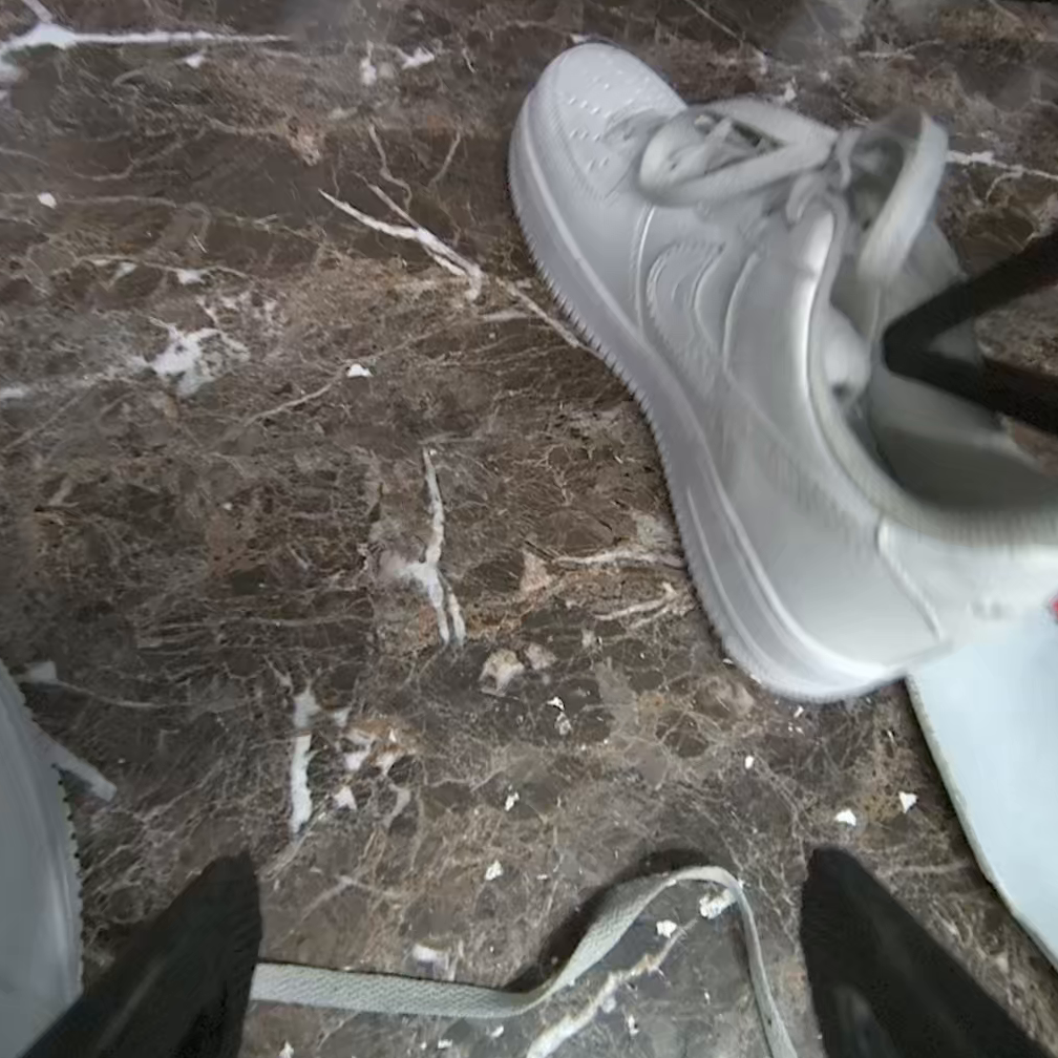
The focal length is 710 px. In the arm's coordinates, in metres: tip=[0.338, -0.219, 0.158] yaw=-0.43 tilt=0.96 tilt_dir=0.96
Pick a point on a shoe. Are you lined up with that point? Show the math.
Shoe: pixel (736, 241)
Where the gripper would land, going straight down: (401, 871)
Error right in the image: about 0.082 m
Error up in the image: about 0.169 m
Image right, in the arm's axes = (cos(yaw), sin(yaw)) = (cos(-0.43), sin(-0.43)) = (0.909, -0.417)
Image up, in the arm's axes = (-sin(yaw), cos(yaw)) = (0.417, 0.909)
Move = error right * image right + error up * image up = 0.082 * (0.909, -0.417) + 0.169 * (0.417, 0.909) = (0.145, 0.119) m
Goal = tip + move = (0.338, -0.219) + (0.145, 0.119) = (0.483, -0.100) m
Distance to move = sqrt(0.145^2 + 0.119^2) = 0.188 m
Lined up (within 0.02 m)? 0.188 >= 0.02, so no
